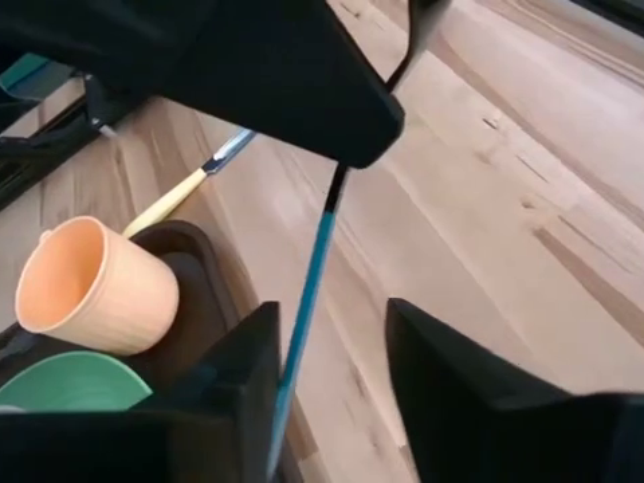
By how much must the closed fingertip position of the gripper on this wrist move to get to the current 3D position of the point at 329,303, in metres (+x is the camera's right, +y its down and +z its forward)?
(0.002, 0.025, 0.193)

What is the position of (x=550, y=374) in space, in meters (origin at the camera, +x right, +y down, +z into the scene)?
(0.120, 0.070, 0.237)

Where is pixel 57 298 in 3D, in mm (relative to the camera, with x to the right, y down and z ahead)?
(-196, 42, 305)

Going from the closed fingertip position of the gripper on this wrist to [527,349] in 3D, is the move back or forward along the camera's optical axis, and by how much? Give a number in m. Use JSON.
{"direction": "forward", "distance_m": 0.137}

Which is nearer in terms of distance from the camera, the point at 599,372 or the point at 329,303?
the point at 599,372

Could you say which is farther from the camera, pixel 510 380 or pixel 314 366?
pixel 314 366

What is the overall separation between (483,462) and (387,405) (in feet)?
0.69

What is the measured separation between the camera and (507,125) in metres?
0.32

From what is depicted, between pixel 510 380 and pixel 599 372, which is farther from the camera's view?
pixel 599 372

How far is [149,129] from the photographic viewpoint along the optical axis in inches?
19.28

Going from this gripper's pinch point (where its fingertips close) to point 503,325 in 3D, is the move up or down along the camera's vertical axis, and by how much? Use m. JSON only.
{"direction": "down", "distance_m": 0.029}

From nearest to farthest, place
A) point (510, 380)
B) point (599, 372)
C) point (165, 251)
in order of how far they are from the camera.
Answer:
point (510, 380), point (599, 372), point (165, 251)

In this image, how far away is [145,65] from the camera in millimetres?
64

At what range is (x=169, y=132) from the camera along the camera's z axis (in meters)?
0.47

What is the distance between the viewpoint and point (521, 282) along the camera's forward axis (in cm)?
26.4

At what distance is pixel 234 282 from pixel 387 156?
0.16 metres

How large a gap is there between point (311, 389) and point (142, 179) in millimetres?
300

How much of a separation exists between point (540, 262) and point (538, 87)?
0.446 feet

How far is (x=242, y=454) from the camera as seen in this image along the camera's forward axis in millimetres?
61

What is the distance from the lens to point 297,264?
32.9 centimetres

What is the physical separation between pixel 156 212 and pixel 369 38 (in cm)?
26.1

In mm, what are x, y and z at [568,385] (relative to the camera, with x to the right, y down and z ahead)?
(126, 74, 232)

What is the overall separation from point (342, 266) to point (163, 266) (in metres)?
0.14

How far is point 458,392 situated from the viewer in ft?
0.22

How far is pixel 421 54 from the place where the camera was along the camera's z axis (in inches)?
14.86

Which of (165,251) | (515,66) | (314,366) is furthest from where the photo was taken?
(165,251)

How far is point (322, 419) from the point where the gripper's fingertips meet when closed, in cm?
18.4
